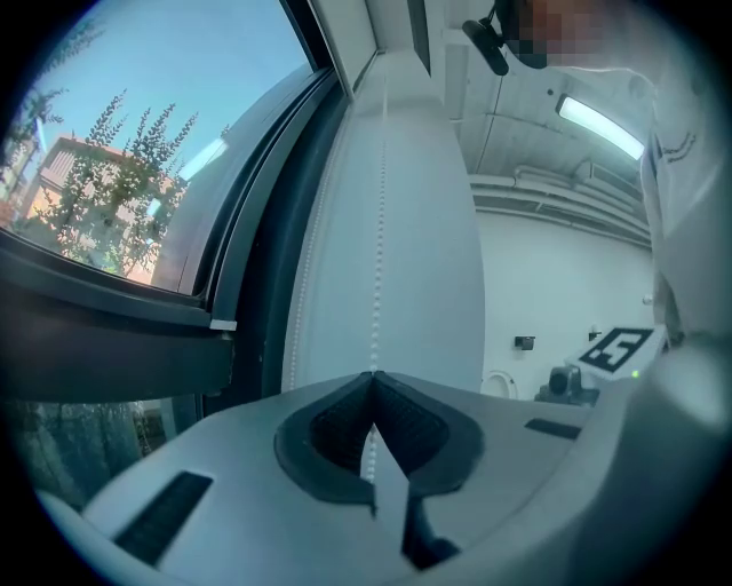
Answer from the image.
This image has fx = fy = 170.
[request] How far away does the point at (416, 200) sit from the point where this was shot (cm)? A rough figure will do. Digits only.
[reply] 21
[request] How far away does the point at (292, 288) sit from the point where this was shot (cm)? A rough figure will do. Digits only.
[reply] 21
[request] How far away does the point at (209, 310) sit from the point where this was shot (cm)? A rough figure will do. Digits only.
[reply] 14
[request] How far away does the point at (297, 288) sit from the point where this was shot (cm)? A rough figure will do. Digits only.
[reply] 21
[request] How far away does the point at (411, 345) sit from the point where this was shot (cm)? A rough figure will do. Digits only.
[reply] 18
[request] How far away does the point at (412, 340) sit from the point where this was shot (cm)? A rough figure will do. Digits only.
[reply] 18
